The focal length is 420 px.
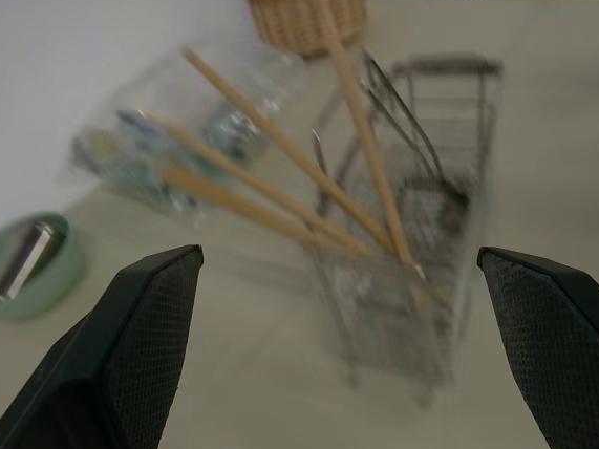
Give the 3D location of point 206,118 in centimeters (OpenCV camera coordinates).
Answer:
(-11.3, -12.9, 50.5)

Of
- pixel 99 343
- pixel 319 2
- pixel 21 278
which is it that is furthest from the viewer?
pixel 319 2

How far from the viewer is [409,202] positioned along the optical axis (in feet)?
1.243

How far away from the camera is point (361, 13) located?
65.6 centimetres

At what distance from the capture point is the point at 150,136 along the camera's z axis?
0.502 metres

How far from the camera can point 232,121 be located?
49.7cm

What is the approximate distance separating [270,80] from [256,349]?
38.1cm

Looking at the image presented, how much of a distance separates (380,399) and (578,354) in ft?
0.764

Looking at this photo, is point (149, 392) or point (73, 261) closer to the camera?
point (149, 392)

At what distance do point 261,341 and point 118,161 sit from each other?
0.298 metres

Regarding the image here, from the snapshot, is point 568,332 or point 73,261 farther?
point 73,261

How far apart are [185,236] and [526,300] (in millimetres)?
420

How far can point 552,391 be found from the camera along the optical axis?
7.4cm

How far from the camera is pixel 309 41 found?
633mm

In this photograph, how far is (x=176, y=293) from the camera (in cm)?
8.5

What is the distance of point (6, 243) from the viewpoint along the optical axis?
0.462 meters

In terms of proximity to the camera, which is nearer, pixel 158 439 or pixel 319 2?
pixel 158 439

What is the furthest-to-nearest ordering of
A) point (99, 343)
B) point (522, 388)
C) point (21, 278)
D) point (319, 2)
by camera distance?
point (319, 2)
point (21, 278)
point (522, 388)
point (99, 343)

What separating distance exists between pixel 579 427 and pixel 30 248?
508mm

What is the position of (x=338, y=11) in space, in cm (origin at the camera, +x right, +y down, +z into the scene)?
(5.8, -31.9, 62.0)

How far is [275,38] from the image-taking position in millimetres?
648

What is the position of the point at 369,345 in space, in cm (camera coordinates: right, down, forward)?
(5.1, 8.9, 30.3)

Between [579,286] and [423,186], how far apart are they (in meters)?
0.327
